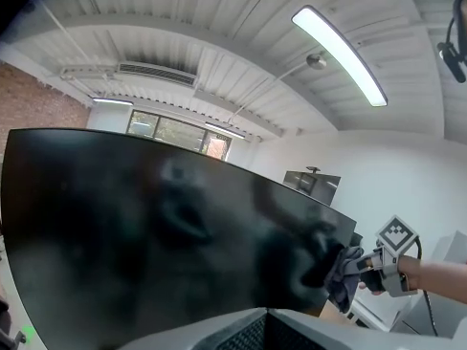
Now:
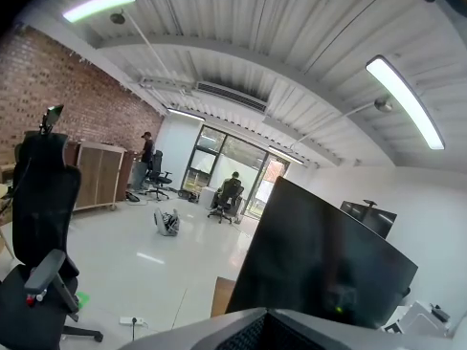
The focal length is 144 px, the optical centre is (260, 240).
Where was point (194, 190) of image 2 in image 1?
hidden
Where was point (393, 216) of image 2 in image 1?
[337, 179]
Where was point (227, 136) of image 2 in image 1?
[160, 118]
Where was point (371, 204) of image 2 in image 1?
[315, 170]
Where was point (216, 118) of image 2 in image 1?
[147, 100]
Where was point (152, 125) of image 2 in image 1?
[78, 120]
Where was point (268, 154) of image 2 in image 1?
[207, 132]
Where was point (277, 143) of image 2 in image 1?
[214, 119]
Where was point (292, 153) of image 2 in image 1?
[232, 128]
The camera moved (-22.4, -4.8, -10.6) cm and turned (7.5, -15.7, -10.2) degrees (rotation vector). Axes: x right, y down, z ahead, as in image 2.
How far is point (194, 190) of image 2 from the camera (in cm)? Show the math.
Match in image 1: hidden, so can't triangulate
Estimated depth ≈ 467.7 cm
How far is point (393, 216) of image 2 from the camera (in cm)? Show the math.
Match in image 1: (337, 179)
Lens distortion: too large to triangulate
Estimated depth ≈ 148.6 cm
